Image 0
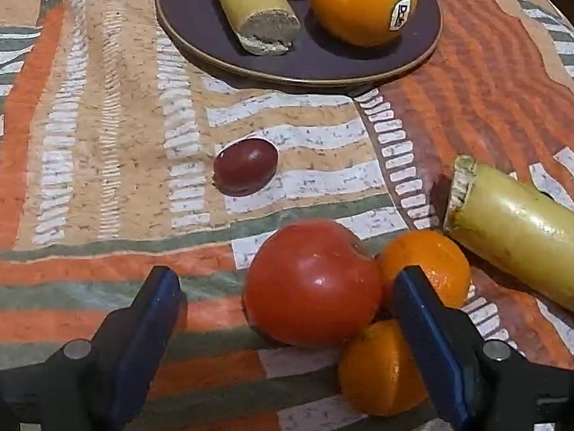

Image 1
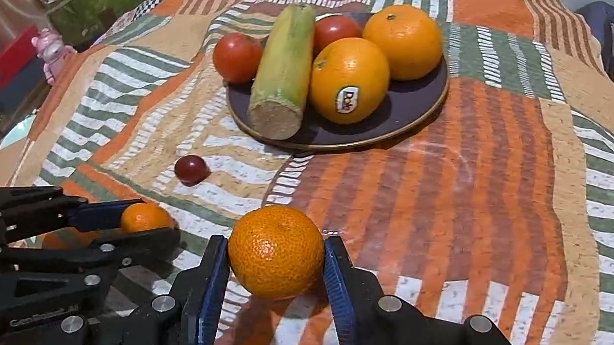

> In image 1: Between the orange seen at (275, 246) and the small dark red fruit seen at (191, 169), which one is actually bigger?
orange
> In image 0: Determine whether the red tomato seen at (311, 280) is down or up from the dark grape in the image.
down
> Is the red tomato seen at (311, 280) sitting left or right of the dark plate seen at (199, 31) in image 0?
right
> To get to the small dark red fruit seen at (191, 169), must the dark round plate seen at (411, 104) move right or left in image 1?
left
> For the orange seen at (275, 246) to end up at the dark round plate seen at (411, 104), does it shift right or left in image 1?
right
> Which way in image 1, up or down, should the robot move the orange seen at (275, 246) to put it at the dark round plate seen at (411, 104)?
up
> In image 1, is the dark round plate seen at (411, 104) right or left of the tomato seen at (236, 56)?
right
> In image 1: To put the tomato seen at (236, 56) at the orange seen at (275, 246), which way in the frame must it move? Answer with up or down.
down
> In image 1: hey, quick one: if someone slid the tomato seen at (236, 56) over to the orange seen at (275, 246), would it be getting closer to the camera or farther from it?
closer
